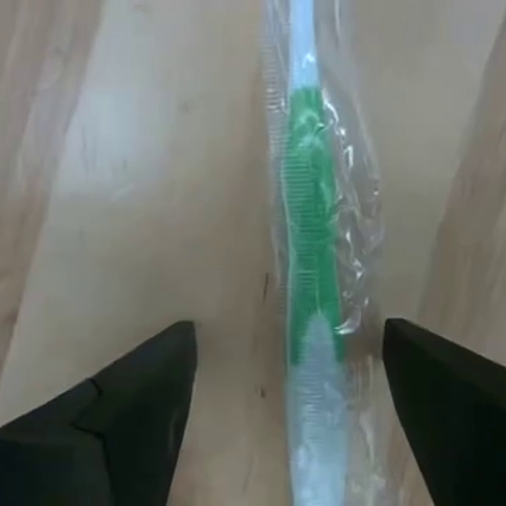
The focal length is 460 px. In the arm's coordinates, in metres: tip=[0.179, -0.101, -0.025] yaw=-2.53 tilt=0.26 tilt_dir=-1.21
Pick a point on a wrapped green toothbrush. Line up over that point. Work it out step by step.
Wrapped green toothbrush: pixel (312, 267)
Spot straight below the gripper: (293, 336)
Offset right in the image ≈ 0.003 m
Offset up in the image ≈ 0.019 m
Image right, in the arm's axes = (cos(yaw), sin(yaw)) = (cos(-2.53), sin(-2.53)) = (-0.819, -0.574)
Image up, in the arm's axes = (-sin(yaw), cos(yaw)) = (0.574, -0.819)
Move = offset right · image right + offset up · image up = 0.003 · (-0.819, -0.574) + 0.019 · (0.574, -0.819) = (0.008, -0.017) m
Target = tip + move = (0.179, -0.101) + (0.008, -0.017) = (0.187, -0.118) m
Distance to move = √(0.008² + (-0.017)²) = 0.019 m
Lined up to begin with (within 0.02 m)? 0.019 < 0.02, so yes
